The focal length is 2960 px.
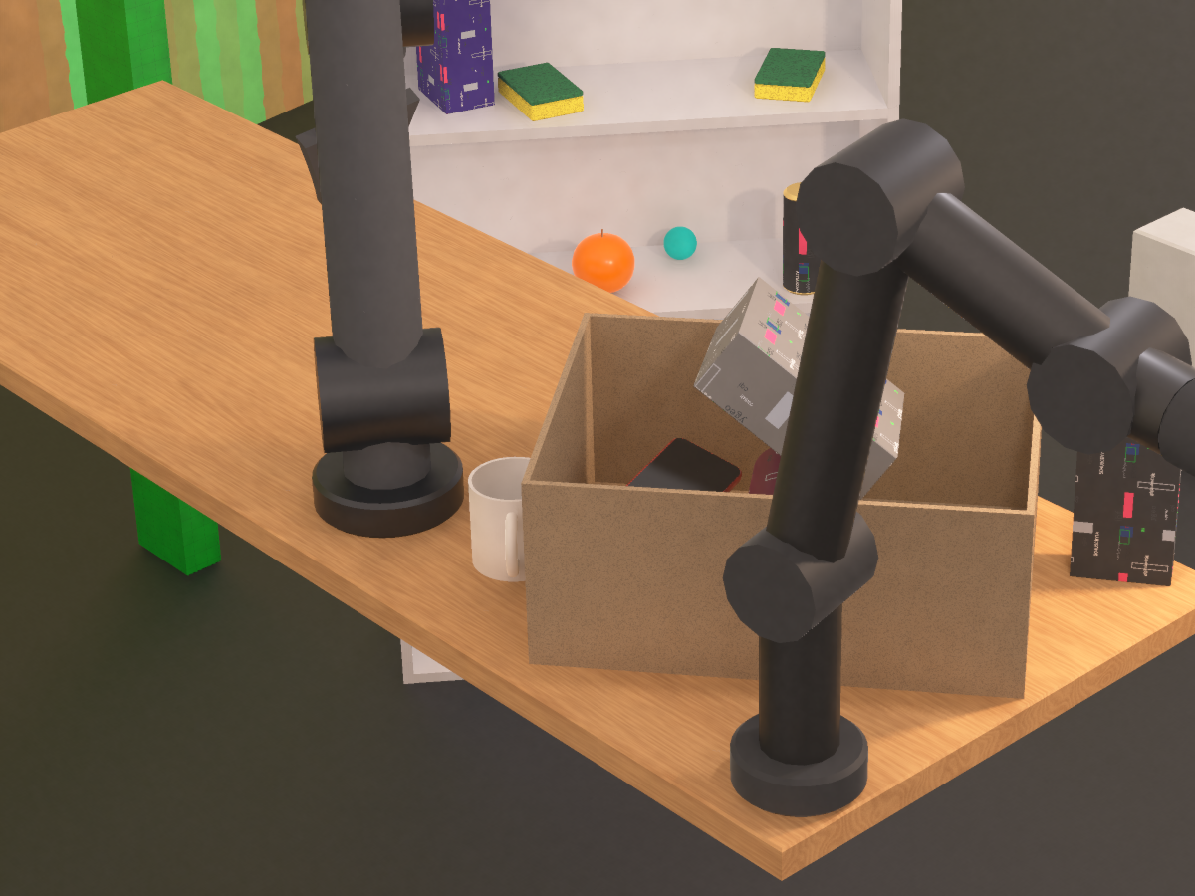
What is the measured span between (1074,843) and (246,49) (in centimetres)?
257.1

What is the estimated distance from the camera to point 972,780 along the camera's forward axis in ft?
12.087

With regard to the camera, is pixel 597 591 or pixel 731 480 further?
pixel 731 480

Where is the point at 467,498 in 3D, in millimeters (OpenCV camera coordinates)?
(-116, 45, 2648)

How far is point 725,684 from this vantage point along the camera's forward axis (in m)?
2.379

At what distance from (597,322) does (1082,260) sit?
2522mm

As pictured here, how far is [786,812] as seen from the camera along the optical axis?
2216 mm

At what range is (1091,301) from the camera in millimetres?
4827

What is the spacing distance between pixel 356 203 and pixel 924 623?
59.7 centimetres

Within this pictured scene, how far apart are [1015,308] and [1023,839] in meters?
1.718

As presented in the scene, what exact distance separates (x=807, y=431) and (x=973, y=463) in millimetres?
551

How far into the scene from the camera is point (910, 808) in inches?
143.11

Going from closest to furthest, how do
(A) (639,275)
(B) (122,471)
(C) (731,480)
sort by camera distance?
(C) (731,480)
(A) (639,275)
(B) (122,471)

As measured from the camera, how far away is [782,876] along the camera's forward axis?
7.213 ft

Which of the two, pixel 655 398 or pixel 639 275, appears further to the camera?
pixel 639 275

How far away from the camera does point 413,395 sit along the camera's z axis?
8.347 feet

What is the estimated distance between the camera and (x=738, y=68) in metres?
3.683

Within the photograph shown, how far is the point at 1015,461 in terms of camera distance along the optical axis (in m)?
2.582

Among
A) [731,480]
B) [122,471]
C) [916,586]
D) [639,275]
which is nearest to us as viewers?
[916,586]

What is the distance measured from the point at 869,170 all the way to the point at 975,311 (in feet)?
0.410

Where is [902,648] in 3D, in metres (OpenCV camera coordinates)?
(0.242, 0.159, 2.346)

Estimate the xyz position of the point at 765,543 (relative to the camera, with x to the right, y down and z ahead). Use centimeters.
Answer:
(12.1, 6.8, 212.7)
